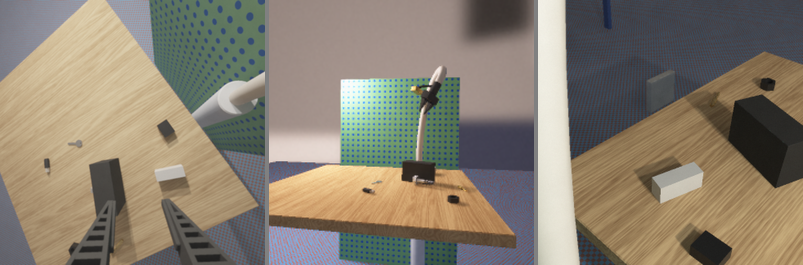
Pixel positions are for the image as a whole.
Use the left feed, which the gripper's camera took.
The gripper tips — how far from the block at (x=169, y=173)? 29.3cm
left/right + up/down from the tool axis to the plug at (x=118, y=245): left by 2.9cm, down by 37.6cm
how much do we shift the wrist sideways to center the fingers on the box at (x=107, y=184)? left by 5.3cm
